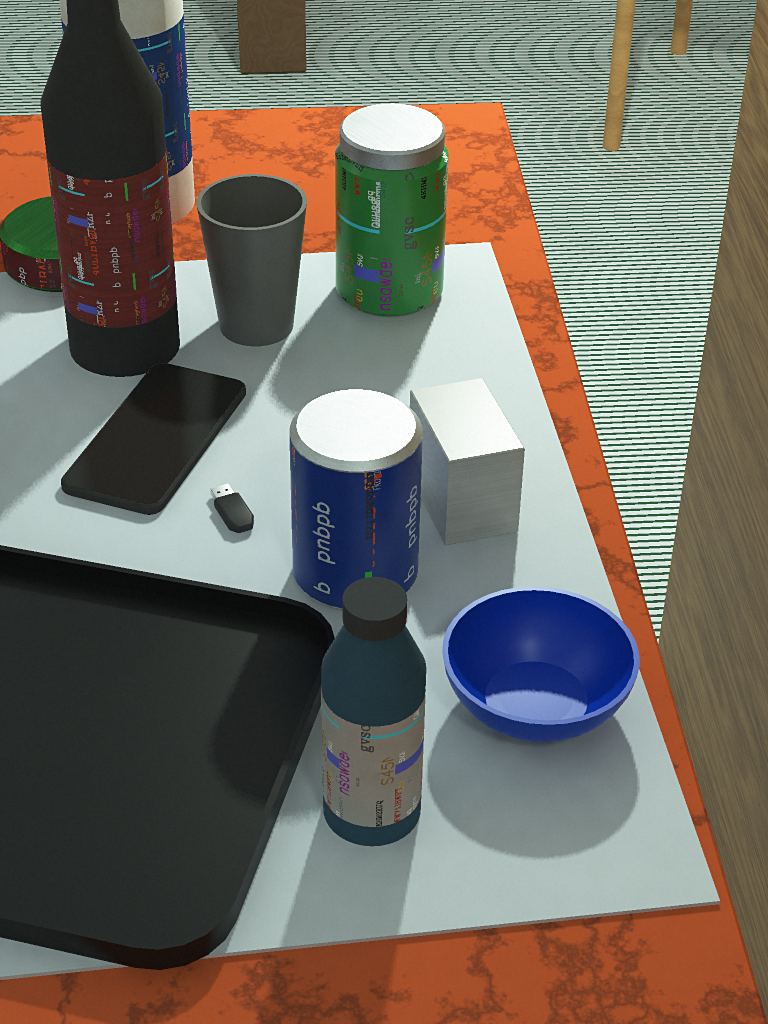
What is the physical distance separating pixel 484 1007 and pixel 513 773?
14.5 cm

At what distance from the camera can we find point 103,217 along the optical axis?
3.729ft

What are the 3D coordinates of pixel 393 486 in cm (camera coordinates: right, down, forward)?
(0.5, -1.4, 98.4)

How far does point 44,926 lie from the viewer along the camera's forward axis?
84.7 centimetres

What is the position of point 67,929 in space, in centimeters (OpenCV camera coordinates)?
(-14.9, 19.6, 84.6)

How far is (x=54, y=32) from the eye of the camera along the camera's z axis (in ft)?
10.42

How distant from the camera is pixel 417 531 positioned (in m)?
1.03

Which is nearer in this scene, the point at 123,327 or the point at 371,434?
the point at 371,434

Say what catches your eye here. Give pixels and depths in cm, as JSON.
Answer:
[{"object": "box", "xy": [468, 462], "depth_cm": 104.8}, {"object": "cup", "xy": [253, 254], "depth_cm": 118.8}]

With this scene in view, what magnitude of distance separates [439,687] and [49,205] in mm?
536

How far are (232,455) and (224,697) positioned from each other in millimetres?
219

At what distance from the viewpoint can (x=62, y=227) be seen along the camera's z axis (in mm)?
1157

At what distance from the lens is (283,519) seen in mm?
1103

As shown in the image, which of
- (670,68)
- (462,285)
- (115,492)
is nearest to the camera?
(115,492)

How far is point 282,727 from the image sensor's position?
0.96m

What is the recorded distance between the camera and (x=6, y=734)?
0.96 metres

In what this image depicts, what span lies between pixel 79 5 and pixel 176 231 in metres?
0.31
